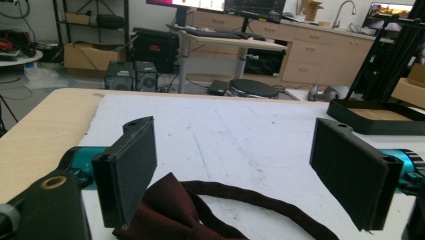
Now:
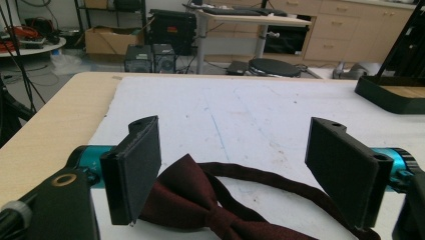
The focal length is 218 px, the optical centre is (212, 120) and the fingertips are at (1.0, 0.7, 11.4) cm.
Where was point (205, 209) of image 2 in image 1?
[188, 227]
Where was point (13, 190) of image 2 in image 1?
out of view
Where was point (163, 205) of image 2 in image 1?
[145, 225]
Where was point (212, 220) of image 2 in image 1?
[195, 238]
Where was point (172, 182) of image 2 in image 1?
[155, 201]
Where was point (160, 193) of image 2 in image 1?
[143, 212]
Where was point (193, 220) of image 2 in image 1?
[176, 238]
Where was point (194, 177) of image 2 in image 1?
[177, 195]
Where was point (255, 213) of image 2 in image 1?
[235, 230]
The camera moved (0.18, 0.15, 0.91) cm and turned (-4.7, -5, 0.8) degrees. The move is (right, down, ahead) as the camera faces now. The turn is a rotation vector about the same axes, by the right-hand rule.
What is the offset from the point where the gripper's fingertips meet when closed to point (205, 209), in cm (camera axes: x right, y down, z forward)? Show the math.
Match in image 1: (188, 227)
Lens distortion: small
Corrected for the turn = (188, 227) rotated by (4.7, 5, -0.8) degrees = (209, 205)
Shift in x = 209 − 205 = 4 px, too small to triangulate
Depth by eye ≈ 14.4 cm
Right of the camera = (x − centre x) × depth ÷ focal length = (205 − 212) × 14.4 ÷ 218 = -0.5 cm
Down from the camera = (y − centre y) × depth ÷ focal length = (209 − 120) × 14.4 ÷ 218 = 5.9 cm
Offset = (right, down, depth) − fingertips = (-0.5, 5.9, 14.4) − (1.0, 0.7, 11.4) = (-1.5, 5.2, 3.0) cm
Between the fingers? no
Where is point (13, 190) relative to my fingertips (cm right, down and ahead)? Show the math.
Match in image 1: out of view, so can't triangulate
Depth by eye ≈ 18.0 cm
Right of the camera ≈ -16.6 cm
Down from the camera ≈ 5.9 cm
Offset = (right, down, depth) − fingertips = (-16.6, 5.9, 18.0) − (1.0, 0.7, 11.4) = (-17.6, 5.2, 6.6) cm
Between the fingers? no
